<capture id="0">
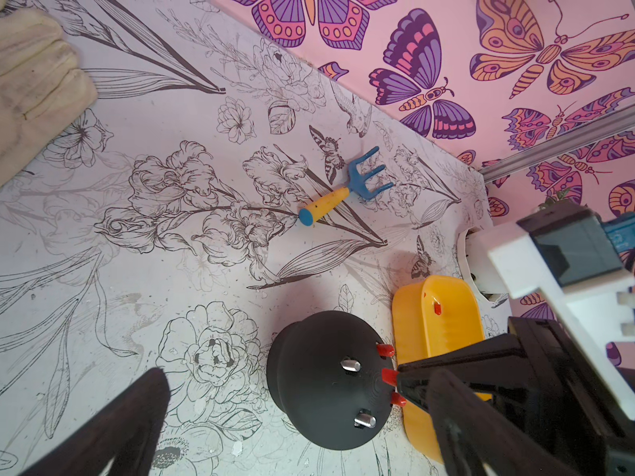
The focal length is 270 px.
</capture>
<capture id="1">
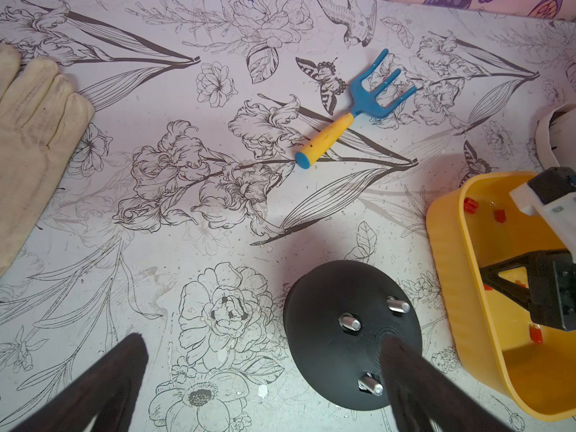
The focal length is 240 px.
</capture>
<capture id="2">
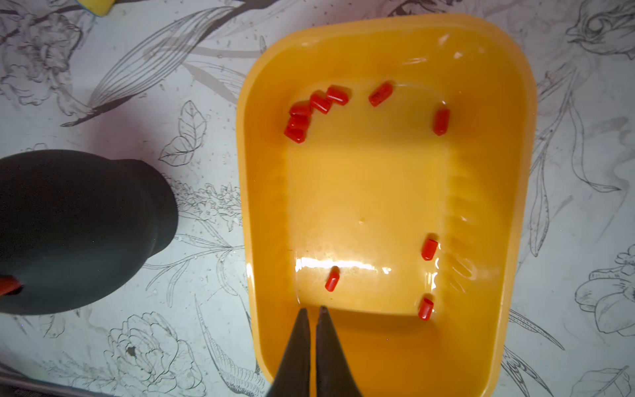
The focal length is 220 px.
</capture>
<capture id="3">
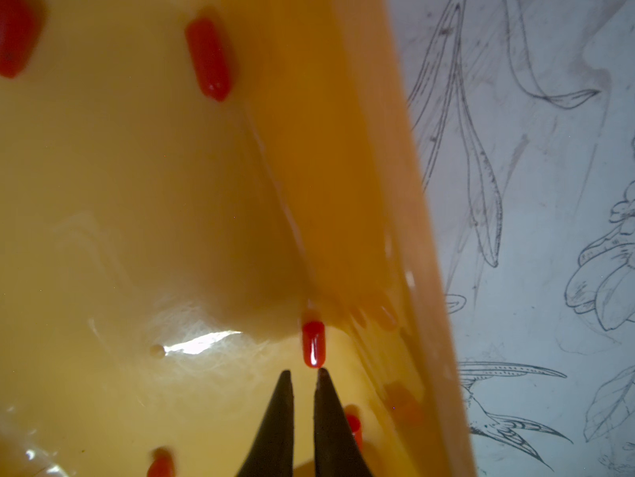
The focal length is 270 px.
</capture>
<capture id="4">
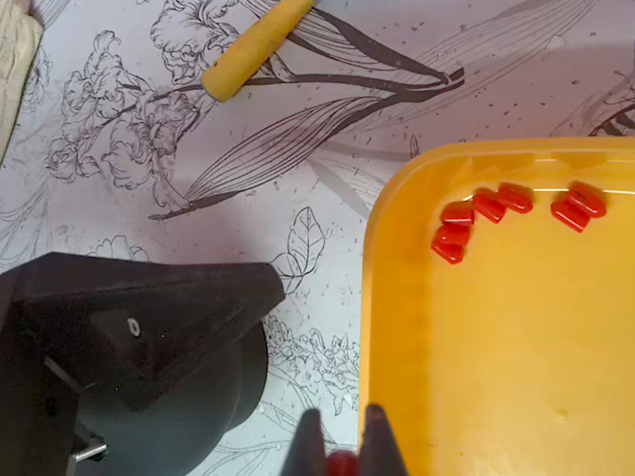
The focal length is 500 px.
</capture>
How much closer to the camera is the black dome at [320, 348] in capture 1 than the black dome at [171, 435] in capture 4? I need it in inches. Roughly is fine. 4 inches
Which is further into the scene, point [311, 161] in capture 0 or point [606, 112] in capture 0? point [606, 112] in capture 0
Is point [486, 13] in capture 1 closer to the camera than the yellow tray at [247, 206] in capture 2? no
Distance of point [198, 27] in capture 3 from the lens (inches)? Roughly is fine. ~3 inches
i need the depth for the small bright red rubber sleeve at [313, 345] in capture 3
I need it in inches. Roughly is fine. ~4 inches
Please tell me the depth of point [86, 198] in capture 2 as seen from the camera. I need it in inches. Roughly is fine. ~6 inches
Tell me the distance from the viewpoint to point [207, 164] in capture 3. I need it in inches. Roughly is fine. ~3 inches
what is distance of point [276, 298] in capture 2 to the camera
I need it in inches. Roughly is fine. ~7 inches
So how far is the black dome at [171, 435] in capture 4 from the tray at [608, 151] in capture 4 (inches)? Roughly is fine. ~10 inches
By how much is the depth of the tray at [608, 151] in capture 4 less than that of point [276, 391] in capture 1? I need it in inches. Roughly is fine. 3 inches
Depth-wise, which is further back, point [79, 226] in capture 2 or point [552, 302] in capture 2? point [552, 302] in capture 2
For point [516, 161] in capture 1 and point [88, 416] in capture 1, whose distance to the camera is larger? point [516, 161] in capture 1
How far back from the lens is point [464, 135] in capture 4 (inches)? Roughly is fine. ~11 inches
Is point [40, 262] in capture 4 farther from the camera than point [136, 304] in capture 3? yes
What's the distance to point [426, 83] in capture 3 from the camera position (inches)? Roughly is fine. ~4 inches
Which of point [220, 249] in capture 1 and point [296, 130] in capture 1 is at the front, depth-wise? point [220, 249] in capture 1
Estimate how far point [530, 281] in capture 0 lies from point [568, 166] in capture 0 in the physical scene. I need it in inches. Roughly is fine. ~32 inches
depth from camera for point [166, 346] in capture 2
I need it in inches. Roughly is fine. ~11 inches
